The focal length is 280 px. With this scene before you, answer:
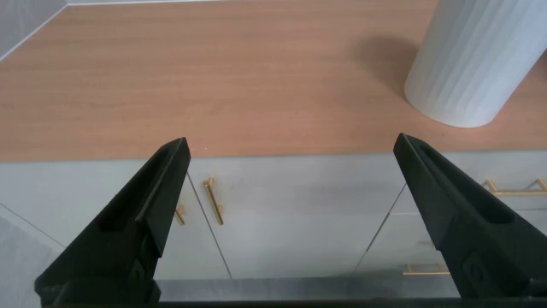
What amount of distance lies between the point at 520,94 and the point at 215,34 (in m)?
0.650

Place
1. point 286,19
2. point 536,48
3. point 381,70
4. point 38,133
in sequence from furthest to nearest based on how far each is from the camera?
point 286,19, point 381,70, point 38,133, point 536,48

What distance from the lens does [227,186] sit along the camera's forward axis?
0.515 meters

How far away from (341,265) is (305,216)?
413mm

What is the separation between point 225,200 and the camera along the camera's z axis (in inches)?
21.95

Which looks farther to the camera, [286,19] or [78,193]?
[286,19]

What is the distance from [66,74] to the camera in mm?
543

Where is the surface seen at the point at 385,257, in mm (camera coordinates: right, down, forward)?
(360, 321, 874)

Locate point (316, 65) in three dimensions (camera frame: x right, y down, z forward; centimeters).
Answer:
(9.4, -19.0, 57.7)

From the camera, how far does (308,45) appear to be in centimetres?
63.4

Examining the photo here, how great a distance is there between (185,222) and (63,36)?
0.526m

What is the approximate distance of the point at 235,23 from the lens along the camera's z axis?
0.703 meters

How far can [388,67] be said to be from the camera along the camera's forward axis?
57.8 centimetres

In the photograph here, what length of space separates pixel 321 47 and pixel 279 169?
328mm

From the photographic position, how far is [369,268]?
963 millimetres

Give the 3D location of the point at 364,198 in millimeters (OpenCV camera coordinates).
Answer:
(191, 85, 571)

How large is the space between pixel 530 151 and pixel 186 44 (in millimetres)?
686

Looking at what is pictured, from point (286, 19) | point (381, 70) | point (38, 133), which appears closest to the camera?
point (38, 133)

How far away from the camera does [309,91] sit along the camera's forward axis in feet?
1.684

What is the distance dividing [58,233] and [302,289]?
2.610 ft

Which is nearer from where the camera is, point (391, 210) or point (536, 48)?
point (536, 48)

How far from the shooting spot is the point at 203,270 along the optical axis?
929mm

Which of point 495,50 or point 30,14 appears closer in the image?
point 495,50
